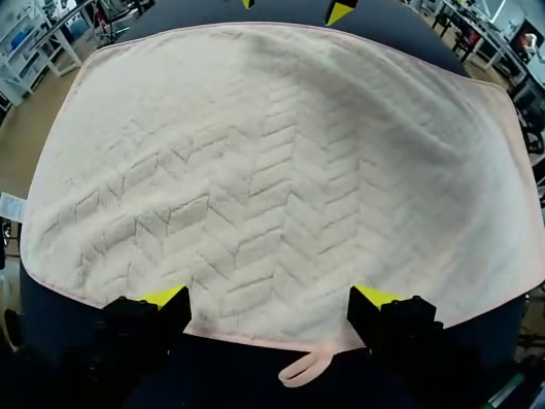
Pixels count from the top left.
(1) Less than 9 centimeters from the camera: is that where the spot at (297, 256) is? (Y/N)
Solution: N
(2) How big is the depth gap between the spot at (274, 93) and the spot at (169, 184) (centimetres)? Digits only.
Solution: 2.7
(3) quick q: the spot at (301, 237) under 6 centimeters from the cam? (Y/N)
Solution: N
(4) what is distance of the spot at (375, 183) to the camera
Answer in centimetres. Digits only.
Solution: 15.3
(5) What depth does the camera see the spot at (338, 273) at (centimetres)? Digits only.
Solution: 13.4
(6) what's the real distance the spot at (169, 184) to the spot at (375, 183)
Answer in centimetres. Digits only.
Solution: 15.3
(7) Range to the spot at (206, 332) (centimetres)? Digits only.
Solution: 11.9
